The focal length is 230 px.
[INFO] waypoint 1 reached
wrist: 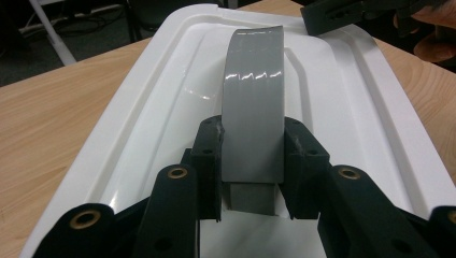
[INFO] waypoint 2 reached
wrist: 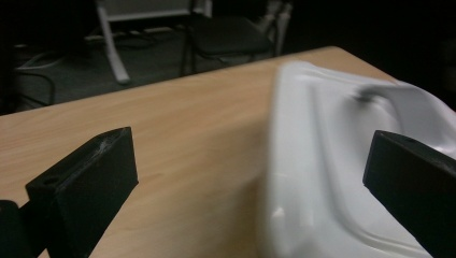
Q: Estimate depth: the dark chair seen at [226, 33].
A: approx. 111.0 cm
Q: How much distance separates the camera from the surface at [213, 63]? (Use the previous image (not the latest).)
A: approx. 17.6 cm
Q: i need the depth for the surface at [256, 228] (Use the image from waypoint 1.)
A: approx. 9.4 cm
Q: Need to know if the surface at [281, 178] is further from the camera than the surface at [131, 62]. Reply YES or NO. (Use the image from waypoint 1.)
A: NO
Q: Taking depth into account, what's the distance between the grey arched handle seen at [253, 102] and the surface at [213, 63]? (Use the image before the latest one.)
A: approx. 9.1 cm
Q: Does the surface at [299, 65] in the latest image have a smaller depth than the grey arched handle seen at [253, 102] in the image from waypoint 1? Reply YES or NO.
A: NO
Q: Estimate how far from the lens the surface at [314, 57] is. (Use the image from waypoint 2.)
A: approx. 58.0 cm
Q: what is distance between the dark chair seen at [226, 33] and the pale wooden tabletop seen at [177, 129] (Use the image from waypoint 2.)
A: approx. 88.6 cm
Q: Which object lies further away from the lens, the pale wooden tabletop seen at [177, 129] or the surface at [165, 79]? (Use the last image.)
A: the surface at [165, 79]
